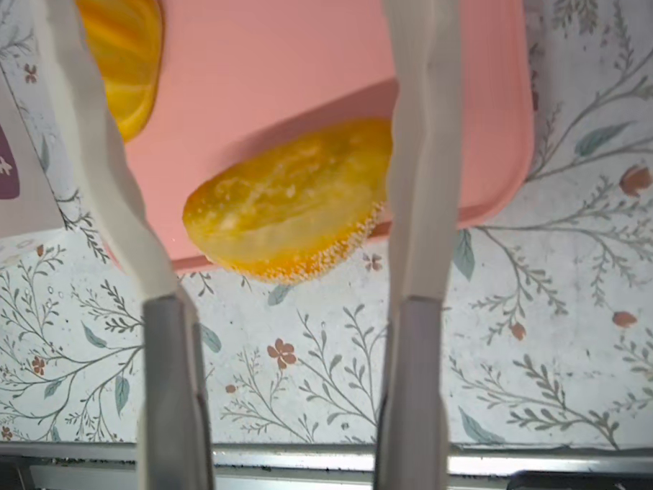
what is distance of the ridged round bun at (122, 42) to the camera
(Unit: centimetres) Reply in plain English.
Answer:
Depth: 27.1 cm.
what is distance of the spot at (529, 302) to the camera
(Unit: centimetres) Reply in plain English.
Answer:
Depth: 24.0 cm.
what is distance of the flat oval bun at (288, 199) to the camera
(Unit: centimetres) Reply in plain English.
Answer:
Depth: 21.4 cm.
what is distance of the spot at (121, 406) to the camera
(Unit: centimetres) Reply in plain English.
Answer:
Depth: 35.4 cm.
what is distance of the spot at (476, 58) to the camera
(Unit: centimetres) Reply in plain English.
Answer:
Depth: 23.4 cm.
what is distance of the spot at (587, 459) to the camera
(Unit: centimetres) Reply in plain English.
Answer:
Depth: 23.7 cm.
